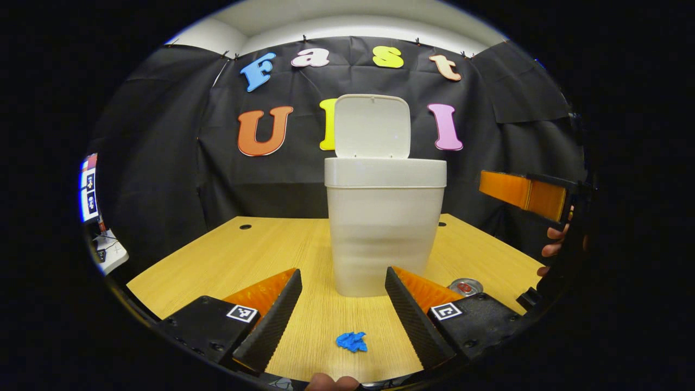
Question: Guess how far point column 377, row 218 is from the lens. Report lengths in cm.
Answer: 23.5 cm

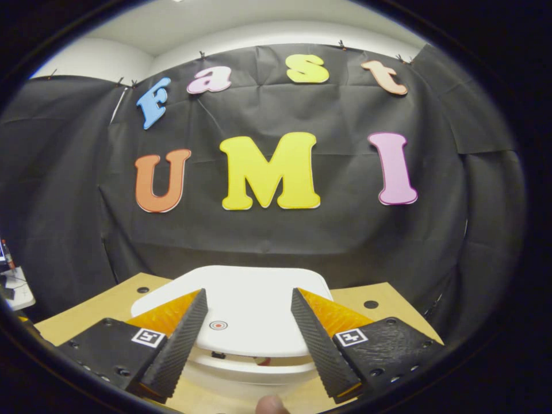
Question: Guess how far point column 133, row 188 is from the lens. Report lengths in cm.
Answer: 67.9 cm

